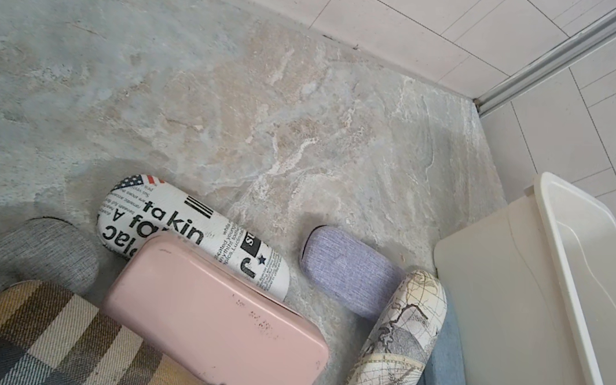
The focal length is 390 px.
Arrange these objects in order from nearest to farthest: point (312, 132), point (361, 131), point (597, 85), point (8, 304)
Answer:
point (8, 304) → point (312, 132) → point (361, 131) → point (597, 85)

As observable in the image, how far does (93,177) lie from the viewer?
31.7cm

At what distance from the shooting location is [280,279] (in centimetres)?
33.9

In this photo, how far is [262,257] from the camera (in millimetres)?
333

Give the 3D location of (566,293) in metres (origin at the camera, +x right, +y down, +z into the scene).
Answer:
(0.243, 0.088, 0.342)

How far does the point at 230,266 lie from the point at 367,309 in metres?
0.153

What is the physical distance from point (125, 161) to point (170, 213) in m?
0.067

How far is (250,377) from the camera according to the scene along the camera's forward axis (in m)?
0.296

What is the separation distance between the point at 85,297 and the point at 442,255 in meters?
0.393

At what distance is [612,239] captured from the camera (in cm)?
50.0

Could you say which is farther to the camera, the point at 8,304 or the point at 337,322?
the point at 337,322

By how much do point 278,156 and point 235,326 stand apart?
185 mm

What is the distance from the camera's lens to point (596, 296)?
1.656 ft

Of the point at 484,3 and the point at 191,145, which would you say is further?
the point at 484,3

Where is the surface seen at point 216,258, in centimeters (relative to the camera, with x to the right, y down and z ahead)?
(-6.9, 4.7, 31.2)

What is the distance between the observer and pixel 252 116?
1.381ft

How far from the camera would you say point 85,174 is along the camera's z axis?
31.5 cm

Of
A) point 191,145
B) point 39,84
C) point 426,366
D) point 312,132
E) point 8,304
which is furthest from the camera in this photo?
point 312,132

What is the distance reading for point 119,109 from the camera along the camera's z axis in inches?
13.61

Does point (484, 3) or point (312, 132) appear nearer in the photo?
point (312, 132)

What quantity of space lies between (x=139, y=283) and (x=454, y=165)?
511 mm

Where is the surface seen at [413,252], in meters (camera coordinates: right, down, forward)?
(0.139, 0.073, 0.493)

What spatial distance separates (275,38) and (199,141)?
180 millimetres
